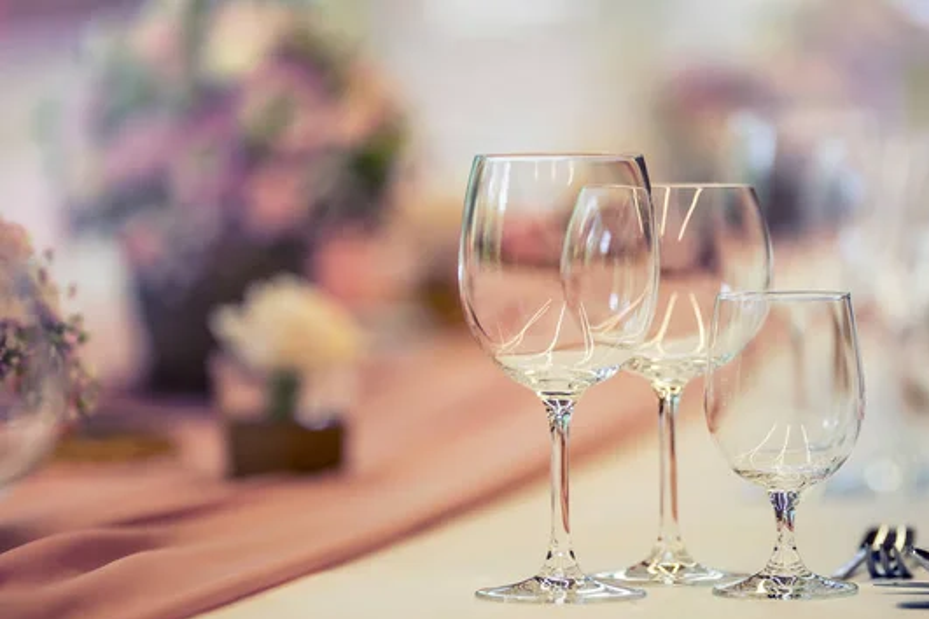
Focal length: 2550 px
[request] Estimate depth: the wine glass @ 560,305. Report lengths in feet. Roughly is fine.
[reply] about 4 feet
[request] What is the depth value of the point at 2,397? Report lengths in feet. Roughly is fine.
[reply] about 4 feet
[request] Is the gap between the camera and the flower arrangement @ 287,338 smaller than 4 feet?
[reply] nope
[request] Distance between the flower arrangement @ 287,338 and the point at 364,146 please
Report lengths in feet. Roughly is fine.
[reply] about 1 foot
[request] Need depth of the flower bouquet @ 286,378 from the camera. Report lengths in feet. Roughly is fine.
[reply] about 6 feet
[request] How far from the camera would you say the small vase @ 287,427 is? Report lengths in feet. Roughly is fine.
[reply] about 6 feet
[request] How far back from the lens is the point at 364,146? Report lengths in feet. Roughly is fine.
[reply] about 6 feet
